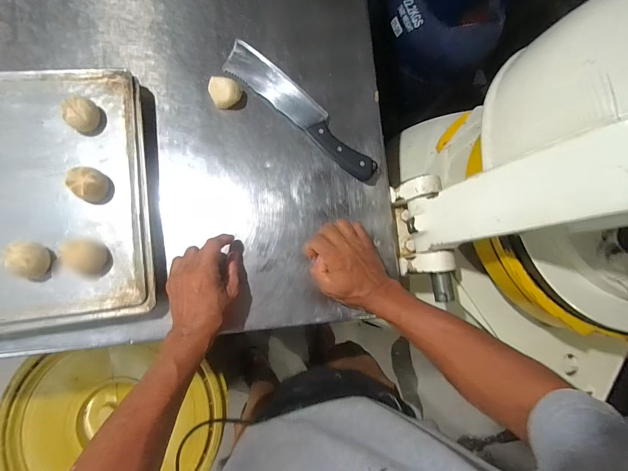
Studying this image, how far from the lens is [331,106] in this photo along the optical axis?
1.755ft

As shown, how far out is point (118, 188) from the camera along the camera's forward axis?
0.440 metres

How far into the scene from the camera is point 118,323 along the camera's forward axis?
0.445 metres

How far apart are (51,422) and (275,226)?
665mm

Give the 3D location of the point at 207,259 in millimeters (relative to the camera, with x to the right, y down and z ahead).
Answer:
(-136, 30, 412)

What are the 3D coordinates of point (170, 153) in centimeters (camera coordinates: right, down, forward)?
(-21.2, -12.1, 47.8)

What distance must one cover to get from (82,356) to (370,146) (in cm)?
73.6

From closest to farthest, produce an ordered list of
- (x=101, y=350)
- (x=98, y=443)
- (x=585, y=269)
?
(x=98, y=443), (x=585, y=269), (x=101, y=350)

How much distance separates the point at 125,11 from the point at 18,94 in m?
0.202

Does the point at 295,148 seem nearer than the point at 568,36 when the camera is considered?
No

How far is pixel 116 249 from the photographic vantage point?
0.429 metres

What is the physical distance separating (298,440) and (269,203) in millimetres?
312

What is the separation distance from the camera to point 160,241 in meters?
0.461

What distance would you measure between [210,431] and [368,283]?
530 millimetres

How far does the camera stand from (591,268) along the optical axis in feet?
1.335

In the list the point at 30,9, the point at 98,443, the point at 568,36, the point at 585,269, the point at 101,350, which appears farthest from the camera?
the point at 101,350

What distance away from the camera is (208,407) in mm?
713

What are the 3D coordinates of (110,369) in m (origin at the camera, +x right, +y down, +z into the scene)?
(-0.448, 0.295, 0.710)

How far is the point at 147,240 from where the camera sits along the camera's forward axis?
1.436ft

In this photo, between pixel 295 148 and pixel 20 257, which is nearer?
pixel 20 257

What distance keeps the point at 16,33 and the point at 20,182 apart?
9.58 inches

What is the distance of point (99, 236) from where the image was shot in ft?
1.390
